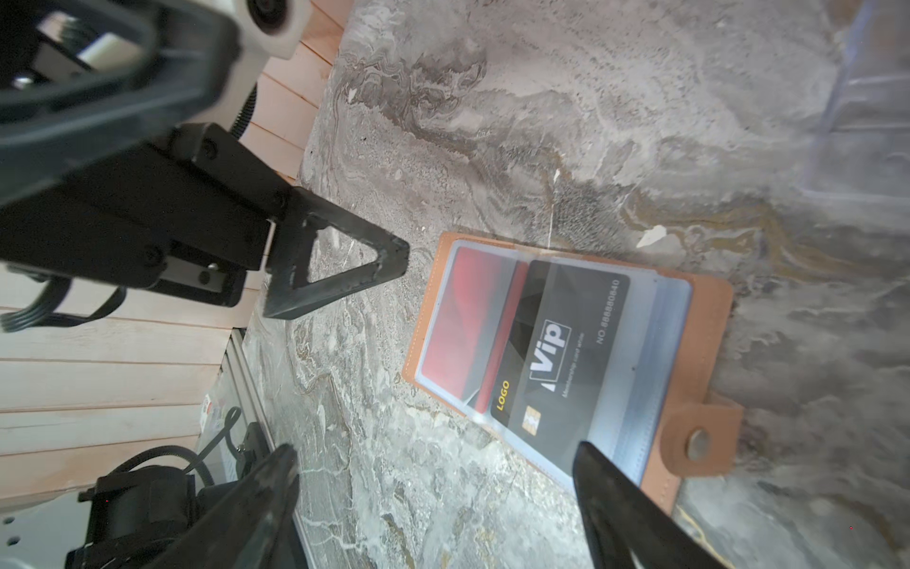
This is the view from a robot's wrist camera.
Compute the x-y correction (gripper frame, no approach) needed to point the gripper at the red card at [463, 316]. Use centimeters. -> Go 1.5 cm to the right and 2.2 cm down.
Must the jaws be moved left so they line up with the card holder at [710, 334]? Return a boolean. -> false
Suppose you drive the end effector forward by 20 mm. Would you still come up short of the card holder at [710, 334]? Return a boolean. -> true
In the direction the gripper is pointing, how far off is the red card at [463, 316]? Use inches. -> About 4.4 in.
